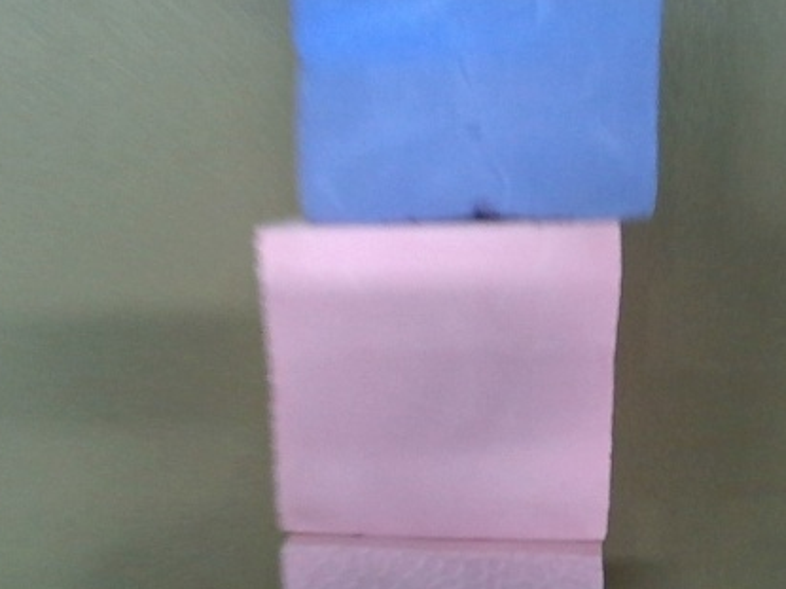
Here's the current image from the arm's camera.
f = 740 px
How far should the jaws open to grab the pink block at (442, 355)? I need it in centimeters. About 6.4 cm.
Give me the depth of the pink block at (442, 355). I need it in centimeters. About 13.4 cm.
